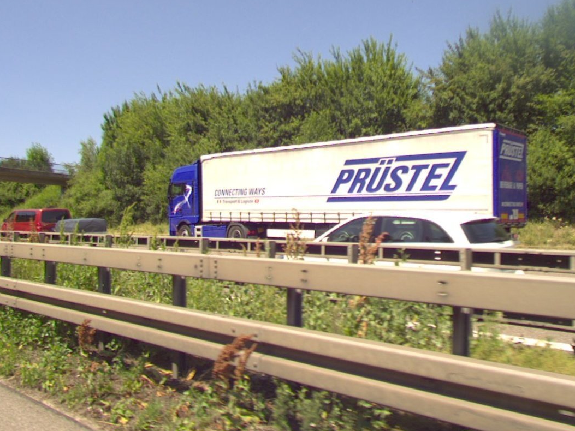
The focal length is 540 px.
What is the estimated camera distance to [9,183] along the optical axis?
58274 mm

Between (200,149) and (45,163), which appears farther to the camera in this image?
(45,163)

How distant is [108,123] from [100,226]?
3353 cm

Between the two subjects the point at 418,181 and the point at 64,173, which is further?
the point at 64,173

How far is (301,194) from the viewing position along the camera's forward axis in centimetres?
2078

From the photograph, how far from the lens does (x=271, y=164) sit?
2186 centimetres

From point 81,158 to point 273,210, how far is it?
4137cm

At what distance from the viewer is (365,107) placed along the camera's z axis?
33.1 meters

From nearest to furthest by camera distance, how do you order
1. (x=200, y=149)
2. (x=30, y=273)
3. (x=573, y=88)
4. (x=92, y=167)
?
(x=30, y=273), (x=573, y=88), (x=200, y=149), (x=92, y=167)

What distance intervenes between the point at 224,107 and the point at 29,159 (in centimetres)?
3877

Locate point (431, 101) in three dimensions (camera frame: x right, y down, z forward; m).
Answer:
(8.47, -6.53, 31.82)

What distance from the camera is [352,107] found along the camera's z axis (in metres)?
33.4

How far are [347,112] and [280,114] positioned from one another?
16.9 ft

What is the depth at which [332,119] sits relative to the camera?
35.2 metres

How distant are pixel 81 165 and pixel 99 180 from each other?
8.92 m

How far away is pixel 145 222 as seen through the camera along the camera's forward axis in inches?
1831

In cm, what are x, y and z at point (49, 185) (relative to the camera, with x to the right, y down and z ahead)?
(-2661, -328, 6186)

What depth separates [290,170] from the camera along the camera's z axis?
21.1 m

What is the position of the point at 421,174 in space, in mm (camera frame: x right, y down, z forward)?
(4284, -1277, 17339)

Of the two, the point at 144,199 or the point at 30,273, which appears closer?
the point at 30,273

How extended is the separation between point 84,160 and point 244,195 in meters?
39.7

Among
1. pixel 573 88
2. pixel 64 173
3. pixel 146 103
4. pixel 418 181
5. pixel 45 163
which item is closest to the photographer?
pixel 418 181

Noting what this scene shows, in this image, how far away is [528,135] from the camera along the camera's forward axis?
1502 centimetres
